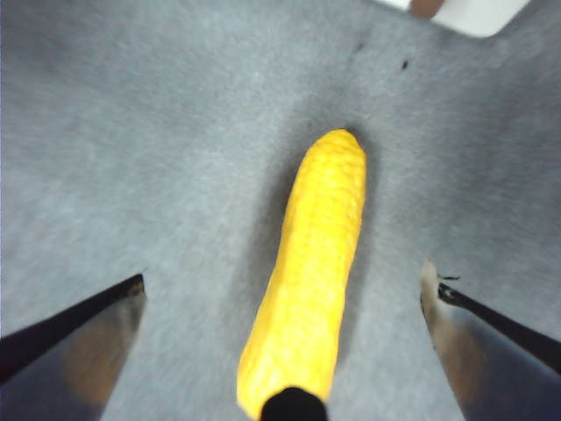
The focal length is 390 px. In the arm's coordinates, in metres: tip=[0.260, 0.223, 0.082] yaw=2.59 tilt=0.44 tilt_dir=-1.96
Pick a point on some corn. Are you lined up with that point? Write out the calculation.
Corn: pixel (316, 280)
Going straight down, the gripper lands at: (292, 275)
Gap right in the picture ~ 0.010 m
Gap up in the picture ~ -0.002 m
Picture right, in the arm's axes = (cos(yaw), sin(yaw)) = (cos(2.59), sin(2.59)) = (-0.852, 0.524)
Picture up, in the arm's axes = (-sin(yaw), cos(yaw)) = (-0.524, -0.852)
Move = gap right * picture right + gap up * picture up = 0.010 * (-0.852, 0.524) + (-0.002) * (-0.524, -0.852) = (-0.007, 0.007) m
Target = tip + move = (0.260, 0.223) + (-0.007, 0.007) = (0.253, 0.230) m
Length of the move = sqrt((-0.007)**2 + 0.007**2) = 0.010 m
Lined up (within 0.02 m)? 0.010 < 0.02, so yes
